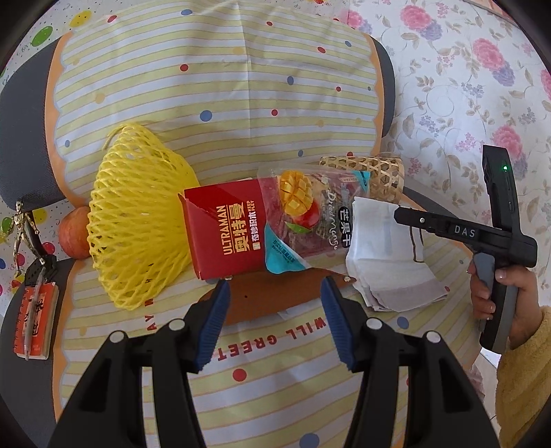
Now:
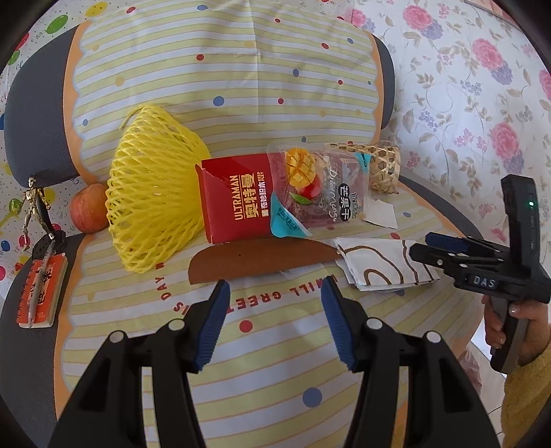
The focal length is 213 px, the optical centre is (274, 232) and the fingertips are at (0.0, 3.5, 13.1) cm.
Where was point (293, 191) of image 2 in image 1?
[288, 220]
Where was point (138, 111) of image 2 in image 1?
[120, 131]
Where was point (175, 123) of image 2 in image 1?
[157, 144]
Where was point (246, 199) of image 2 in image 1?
[235, 231]
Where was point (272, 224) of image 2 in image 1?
[267, 258]
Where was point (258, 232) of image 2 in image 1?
[251, 268]
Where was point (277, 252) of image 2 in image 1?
[272, 290]
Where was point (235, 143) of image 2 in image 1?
[226, 160]
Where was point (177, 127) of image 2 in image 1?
[159, 150]
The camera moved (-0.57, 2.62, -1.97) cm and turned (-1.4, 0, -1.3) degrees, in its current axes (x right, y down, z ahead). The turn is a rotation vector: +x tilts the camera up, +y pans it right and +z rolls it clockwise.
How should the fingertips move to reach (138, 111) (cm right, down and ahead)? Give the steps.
Match in image 1: (120, 131)
Lens distortion: too large to triangulate
Estimated depth ≈ 19.8 cm
Right of the camera ≈ -17.4 cm
Down from the camera ≈ -15.5 cm
From the fingertips = (right, down, depth) - fingertips = (-17.4, -15.5, 19.8) - (0.0, 3.5, 13.1) = (-17.4, -19.0, 6.7) cm
Between the fingers? no
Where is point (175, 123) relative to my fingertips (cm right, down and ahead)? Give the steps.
Match in image 1: (157, 144)
Lens distortion: too large to triangulate
Estimated depth ≈ 20.2 cm
Right of the camera ≈ -11.4 cm
Down from the camera ≈ -12.6 cm
From the fingertips = (right, down, depth) - fingertips = (-11.4, -12.6, 20.2) - (0.0, 3.5, 13.1) = (-11.4, -16.1, 7.1) cm
Between the fingers? no
